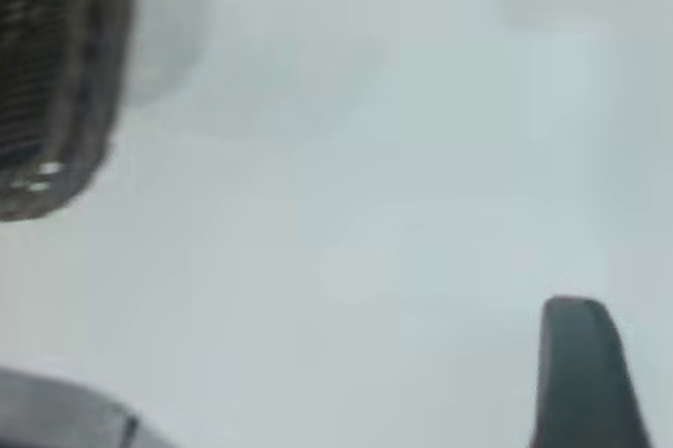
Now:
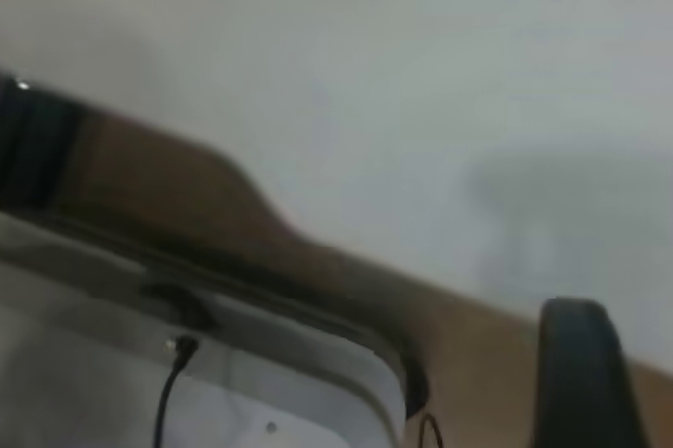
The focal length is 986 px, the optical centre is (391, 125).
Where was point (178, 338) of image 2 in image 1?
hidden
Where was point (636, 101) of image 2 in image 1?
[552, 291]
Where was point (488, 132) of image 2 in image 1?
[389, 336]
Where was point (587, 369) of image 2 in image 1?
on the gripper
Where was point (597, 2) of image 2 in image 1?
[496, 189]
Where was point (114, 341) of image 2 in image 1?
hidden
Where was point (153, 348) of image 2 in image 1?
hidden
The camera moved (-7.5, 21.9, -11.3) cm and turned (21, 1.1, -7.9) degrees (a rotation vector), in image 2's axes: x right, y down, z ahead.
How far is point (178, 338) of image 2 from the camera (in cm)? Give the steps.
In image 1: hidden, so can't triangulate
Estimated depth ≈ 78.7 cm
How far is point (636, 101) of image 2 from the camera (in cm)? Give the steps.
In image 1: (552, 291)
Lens distortion: small
With the camera's turn undone = (552, 291) rotated by (-21, -1.1, 7.9) degrees = (500, 729)
Parallax in y = 729 - 101 = 628 px
Pixels from centre = 729 - 125 = 604 px
Depth = (focal length * move down - pixels from centre * move ahead) / parallax = (986 * 21.9 - 604 * (-11.3)) / 628 = (21593.4 - (-6825.2)) / 628 = 28418.6 / 628 = 45.3 cm
